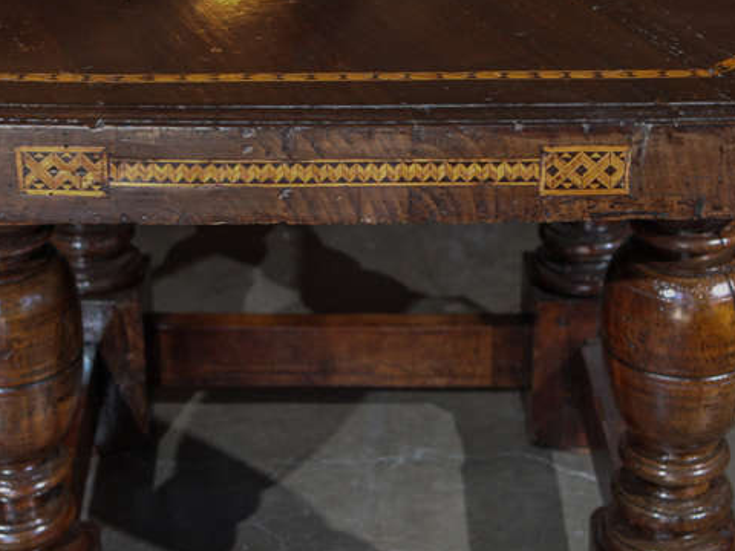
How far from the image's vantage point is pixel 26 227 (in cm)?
169

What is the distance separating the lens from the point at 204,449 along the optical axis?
2.55 metres

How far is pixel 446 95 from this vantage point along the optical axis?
142 centimetres

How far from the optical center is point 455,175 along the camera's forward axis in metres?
1.40

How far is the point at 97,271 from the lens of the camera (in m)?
2.43

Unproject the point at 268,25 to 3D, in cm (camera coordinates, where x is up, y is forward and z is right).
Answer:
(21, 153, -8)

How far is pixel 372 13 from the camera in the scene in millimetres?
1563

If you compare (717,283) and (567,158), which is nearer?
(567,158)

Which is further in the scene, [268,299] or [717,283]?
[268,299]

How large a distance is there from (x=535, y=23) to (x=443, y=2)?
0.29 feet

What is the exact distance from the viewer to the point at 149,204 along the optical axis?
1.42 meters

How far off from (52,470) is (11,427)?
0.10 metres

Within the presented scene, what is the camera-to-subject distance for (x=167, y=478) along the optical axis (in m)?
2.49

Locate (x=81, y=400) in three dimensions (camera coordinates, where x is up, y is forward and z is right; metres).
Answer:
(-0.15, 2.24, -0.34)

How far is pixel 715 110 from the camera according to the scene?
1.41 metres

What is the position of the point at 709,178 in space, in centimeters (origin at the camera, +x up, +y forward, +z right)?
(7, 142, 26)

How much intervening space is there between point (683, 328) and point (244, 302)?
1.30m

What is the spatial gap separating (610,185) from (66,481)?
0.74 meters

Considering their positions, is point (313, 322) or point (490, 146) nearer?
point (490, 146)

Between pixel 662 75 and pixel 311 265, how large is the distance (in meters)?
1.61

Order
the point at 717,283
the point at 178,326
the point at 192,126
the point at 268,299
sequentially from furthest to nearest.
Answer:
the point at 268,299 > the point at 178,326 > the point at 717,283 > the point at 192,126

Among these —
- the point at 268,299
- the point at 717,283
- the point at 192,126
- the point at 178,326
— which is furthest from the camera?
the point at 268,299

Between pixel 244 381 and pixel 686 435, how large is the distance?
848mm
